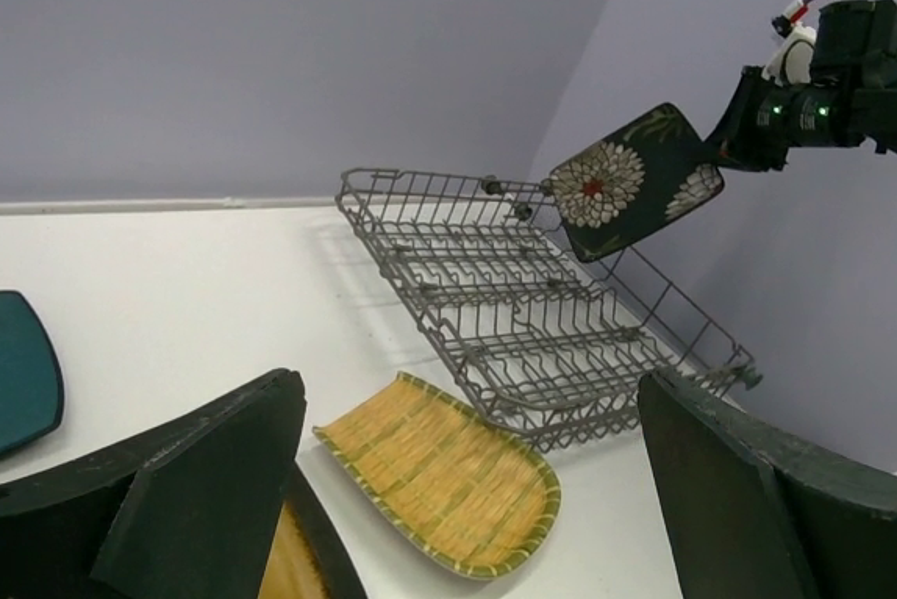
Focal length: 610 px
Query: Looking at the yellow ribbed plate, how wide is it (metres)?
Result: 0.206 m
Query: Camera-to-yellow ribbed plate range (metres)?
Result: 0.567 m
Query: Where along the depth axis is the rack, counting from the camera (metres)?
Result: 0.833 m
